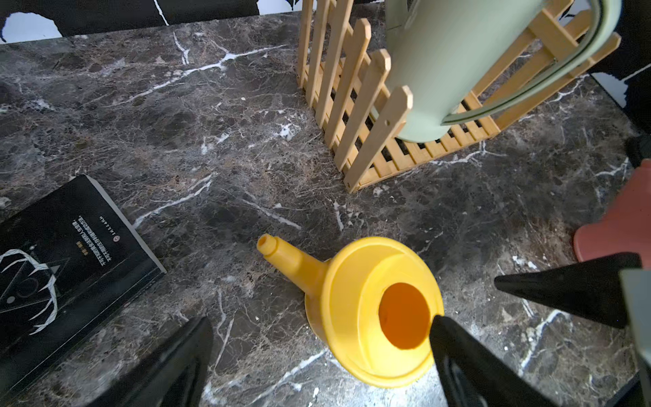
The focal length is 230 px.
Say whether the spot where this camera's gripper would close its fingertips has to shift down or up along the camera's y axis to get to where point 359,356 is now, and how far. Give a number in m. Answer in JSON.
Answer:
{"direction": "down", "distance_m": 0.042}

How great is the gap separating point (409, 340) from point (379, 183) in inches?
8.76

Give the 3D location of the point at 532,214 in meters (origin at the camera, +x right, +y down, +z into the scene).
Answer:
(0.337, 0.026, 0.360)

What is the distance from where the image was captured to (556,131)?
436 mm

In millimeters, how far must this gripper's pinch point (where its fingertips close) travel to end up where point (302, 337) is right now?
189

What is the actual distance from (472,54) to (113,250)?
1.396 ft

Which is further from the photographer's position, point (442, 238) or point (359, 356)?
point (442, 238)

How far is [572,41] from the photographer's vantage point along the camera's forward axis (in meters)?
0.270

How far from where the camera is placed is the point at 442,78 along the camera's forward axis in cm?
26.2

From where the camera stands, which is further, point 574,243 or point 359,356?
point 574,243

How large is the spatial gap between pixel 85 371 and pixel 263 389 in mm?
171

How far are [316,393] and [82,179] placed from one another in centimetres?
34.4

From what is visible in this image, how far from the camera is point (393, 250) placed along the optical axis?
0.162 metres

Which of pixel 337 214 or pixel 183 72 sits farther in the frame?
pixel 183 72

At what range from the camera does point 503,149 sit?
1.313 feet

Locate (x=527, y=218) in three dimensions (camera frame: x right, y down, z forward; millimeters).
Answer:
(326, 32, 357)

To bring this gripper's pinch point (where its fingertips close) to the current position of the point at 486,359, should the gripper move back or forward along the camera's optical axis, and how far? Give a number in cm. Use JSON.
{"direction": "back", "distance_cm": 2.7}

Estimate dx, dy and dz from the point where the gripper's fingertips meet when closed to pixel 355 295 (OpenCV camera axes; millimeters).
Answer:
(23, 9, 51)

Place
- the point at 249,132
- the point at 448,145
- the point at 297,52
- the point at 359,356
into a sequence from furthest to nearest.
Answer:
the point at 297,52, the point at 448,145, the point at 249,132, the point at 359,356

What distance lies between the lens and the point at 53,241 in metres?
0.239

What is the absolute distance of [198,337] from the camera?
0.084m

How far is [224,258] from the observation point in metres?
0.272

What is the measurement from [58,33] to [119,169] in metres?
0.247

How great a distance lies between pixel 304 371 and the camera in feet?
0.804

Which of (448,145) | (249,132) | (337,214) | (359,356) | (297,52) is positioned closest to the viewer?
(359,356)

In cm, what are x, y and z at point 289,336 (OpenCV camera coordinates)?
(-3.4, 14.5, 25.4)

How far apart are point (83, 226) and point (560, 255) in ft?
2.064
